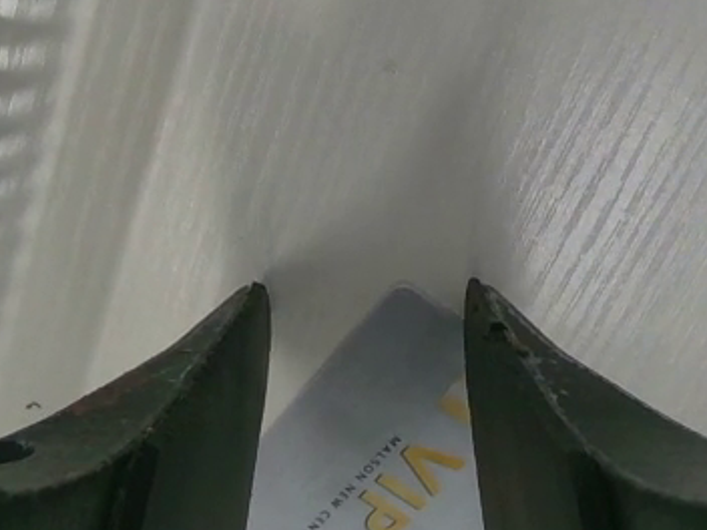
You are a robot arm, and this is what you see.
Q: Say how far the tool tip is from the grey card at column 366, row 522. Give it in meters.
A: 0.052 m
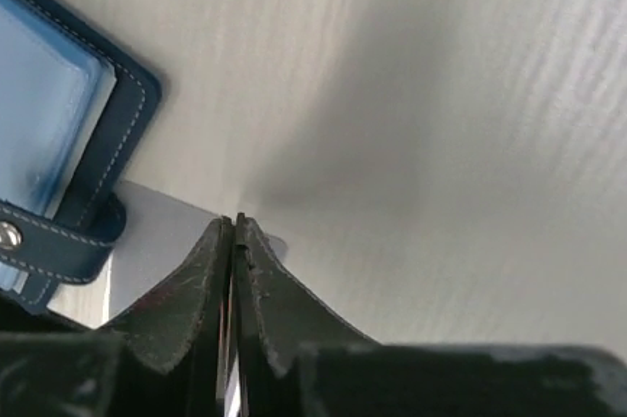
Q: Say how far the tool tip is from the small strap at column 18, row 236. Give it in meters.
A: 0.060 m
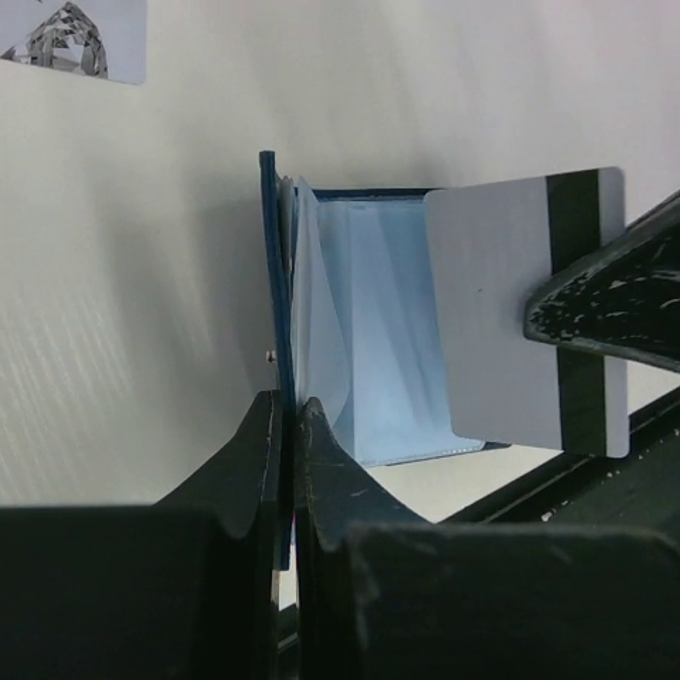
Q: Say how far the tool tip is from the grey card at column 95, row 38. Give it in meters.
A: 0.132 m
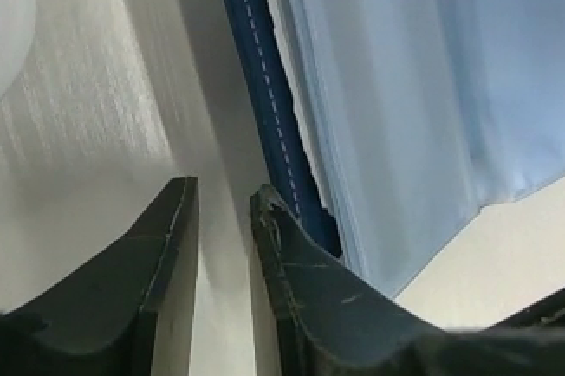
Q: Say how far the tool tip is from the card holder at column 474, row 122. Give it in meters.
A: 0.084 m
